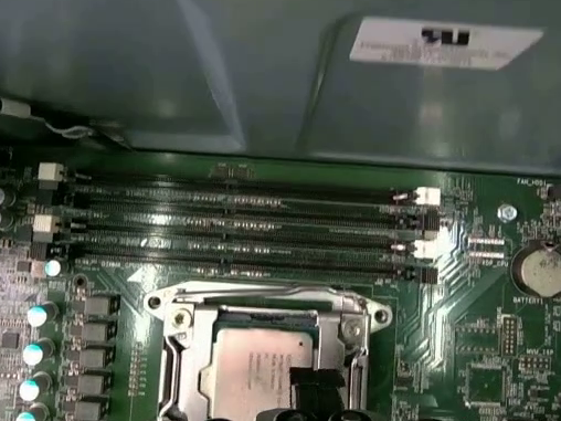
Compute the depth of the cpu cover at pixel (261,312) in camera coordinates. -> around 177 millimeters
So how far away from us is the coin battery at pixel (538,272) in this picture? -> around 179 millimeters
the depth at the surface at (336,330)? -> around 176 millimeters
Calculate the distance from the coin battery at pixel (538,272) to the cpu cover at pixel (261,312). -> around 115 millimeters
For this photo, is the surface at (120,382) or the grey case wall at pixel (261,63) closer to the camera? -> the grey case wall at pixel (261,63)
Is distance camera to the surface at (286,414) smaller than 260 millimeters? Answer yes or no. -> yes
